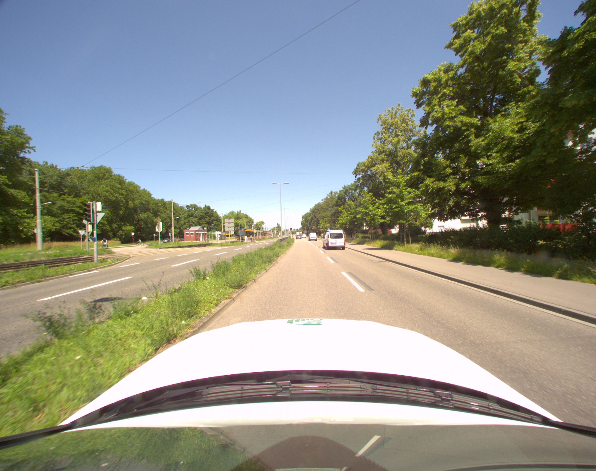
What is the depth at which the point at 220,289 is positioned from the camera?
562 cm

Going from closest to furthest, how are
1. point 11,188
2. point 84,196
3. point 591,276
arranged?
point 591,276 → point 11,188 → point 84,196

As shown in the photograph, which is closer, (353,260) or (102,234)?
(353,260)

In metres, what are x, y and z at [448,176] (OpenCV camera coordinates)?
(11.28, -4.43, 17.22)

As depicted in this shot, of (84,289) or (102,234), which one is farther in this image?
(102,234)

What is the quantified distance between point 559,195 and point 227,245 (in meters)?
33.9

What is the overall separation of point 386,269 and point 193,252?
62.7 feet

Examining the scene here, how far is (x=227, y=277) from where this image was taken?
608 centimetres

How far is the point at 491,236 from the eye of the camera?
44.1ft

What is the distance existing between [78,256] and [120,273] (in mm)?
14318

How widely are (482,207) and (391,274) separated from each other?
15.6 m

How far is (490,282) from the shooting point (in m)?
6.19

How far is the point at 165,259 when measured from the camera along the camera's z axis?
16.3m

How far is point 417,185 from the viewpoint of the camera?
66.2 ft

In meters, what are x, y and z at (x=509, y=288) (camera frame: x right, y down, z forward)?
(5.05, 1.31, 5.42)

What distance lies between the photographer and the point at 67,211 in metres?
51.2

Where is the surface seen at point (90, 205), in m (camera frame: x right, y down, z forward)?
(-53.60, -7.12, 56.36)

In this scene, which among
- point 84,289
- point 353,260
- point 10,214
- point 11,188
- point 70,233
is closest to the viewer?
point 84,289

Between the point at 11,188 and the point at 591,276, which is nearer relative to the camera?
the point at 591,276

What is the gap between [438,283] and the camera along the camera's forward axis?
675 centimetres

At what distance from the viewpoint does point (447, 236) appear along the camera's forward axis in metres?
17.5

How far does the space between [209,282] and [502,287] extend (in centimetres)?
776

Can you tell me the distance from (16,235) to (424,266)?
51141 millimetres
